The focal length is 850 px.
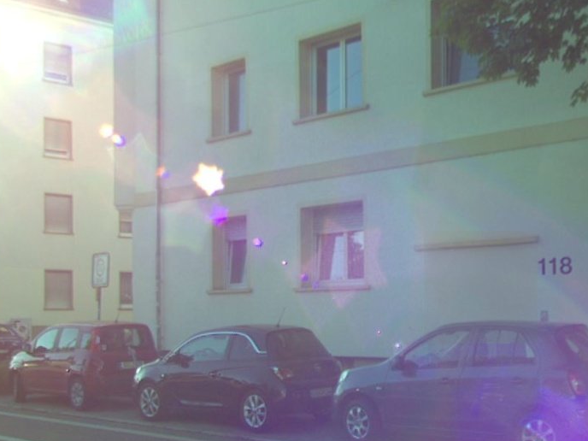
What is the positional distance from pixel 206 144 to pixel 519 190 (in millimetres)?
7653

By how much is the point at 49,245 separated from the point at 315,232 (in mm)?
23198

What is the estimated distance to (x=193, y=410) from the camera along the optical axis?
41.5 ft

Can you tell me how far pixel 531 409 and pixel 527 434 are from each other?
33cm

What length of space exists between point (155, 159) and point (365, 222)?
6.48 metres

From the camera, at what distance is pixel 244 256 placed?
18.9 m

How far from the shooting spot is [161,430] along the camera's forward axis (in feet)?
40.6

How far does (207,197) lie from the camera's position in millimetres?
18321

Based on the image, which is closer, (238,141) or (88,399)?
(88,399)

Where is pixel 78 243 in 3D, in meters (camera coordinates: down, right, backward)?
(1.01, -9.32, -37.75)

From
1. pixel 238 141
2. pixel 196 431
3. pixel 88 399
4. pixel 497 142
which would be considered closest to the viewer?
pixel 196 431

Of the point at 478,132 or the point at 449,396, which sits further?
the point at 478,132

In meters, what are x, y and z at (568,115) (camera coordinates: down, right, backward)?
(-1.49, 4.06, -12.54)

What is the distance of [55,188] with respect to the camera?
37.4m

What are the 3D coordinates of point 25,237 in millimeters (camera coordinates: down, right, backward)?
(720, -11136, -36410)

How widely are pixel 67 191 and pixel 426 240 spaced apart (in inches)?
1040

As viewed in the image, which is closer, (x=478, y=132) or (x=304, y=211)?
(x=478, y=132)

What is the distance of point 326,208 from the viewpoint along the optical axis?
53.6 feet

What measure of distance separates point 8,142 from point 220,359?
87.9ft

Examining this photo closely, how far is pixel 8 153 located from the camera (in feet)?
119

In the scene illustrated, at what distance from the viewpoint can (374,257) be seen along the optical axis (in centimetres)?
1493

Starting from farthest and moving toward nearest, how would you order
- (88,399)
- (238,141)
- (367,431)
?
(238,141)
(88,399)
(367,431)

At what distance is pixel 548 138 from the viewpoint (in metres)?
12.7
